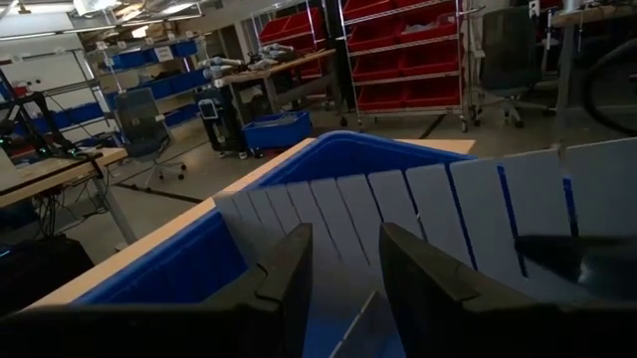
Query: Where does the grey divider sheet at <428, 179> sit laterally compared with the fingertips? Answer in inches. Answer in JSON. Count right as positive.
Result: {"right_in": 2.9}
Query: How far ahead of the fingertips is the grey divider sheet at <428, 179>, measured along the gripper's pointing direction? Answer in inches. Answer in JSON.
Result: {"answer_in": 5.4}
